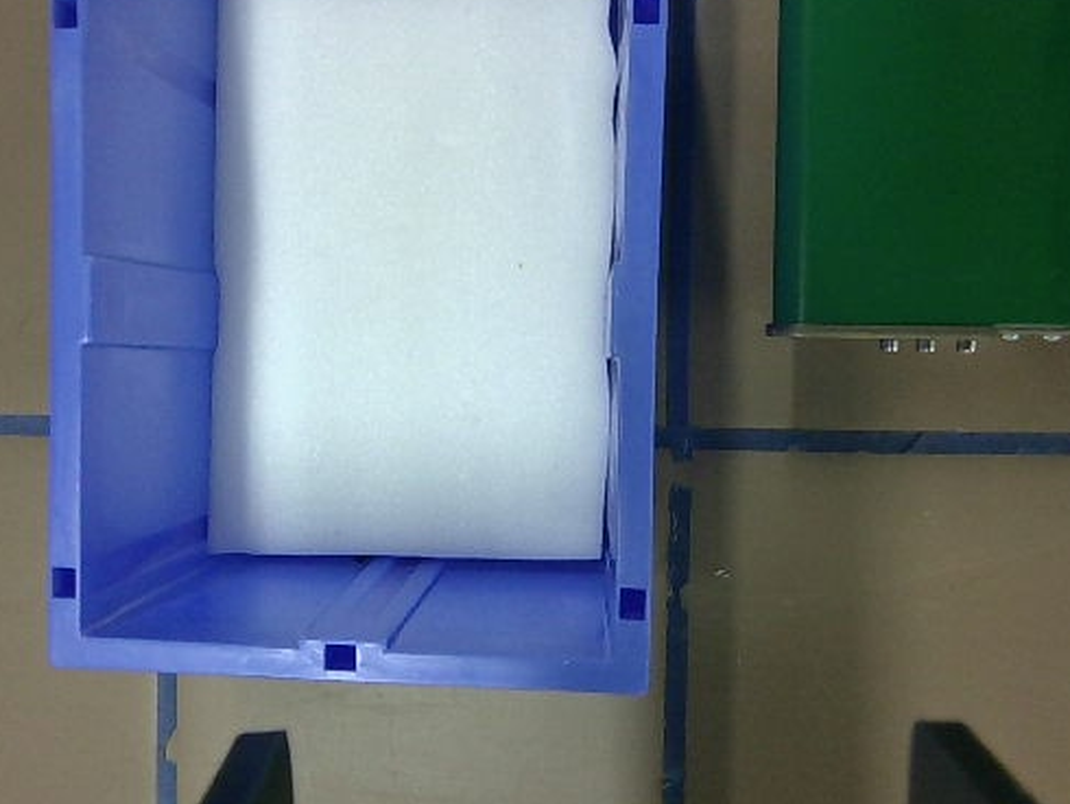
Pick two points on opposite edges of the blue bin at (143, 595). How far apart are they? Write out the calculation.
Physical size ≈ 19.8 cm
Opposite edges: (54, 274), (657, 277)
Apparent size = √((657 − 54)² + (277 − 274)²) = 603 px
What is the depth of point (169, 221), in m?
0.39
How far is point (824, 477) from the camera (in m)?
0.45
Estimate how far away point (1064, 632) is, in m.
0.44
